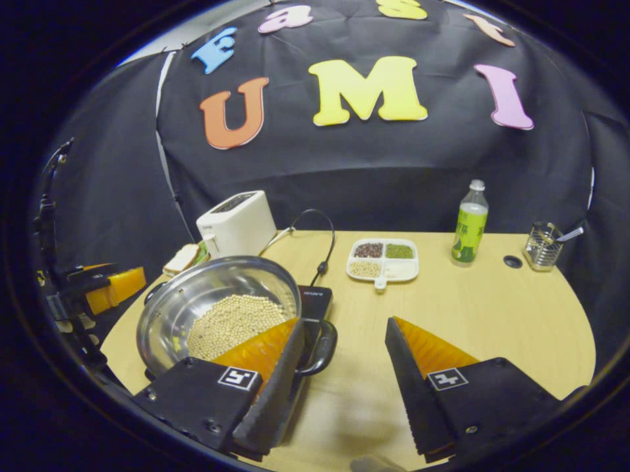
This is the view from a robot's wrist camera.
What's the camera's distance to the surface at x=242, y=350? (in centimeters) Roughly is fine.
Estimated at 10 cm.
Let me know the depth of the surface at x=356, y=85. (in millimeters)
Looks like 491 mm.
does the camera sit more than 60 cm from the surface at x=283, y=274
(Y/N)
N
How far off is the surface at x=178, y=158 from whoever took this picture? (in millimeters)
The surface at x=178, y=158 sits about 782 mm away.
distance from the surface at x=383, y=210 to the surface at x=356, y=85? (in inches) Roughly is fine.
~19 in
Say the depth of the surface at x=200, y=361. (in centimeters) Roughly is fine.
The surface at x=200, y=361 sits about 7 cm away.
